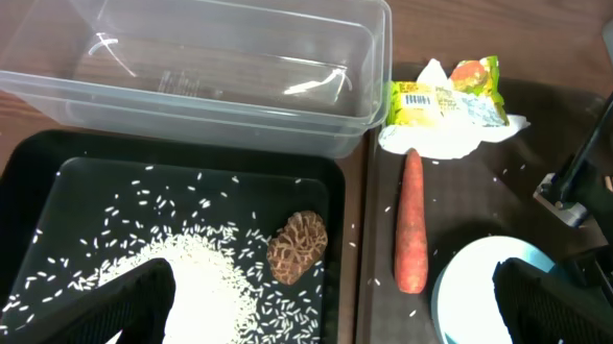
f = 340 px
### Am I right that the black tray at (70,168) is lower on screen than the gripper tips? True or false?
false

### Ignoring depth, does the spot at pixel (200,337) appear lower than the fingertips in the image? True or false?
true

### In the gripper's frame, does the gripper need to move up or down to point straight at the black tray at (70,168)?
down

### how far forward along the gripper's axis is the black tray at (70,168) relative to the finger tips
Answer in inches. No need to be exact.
8

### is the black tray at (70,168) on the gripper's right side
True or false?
false

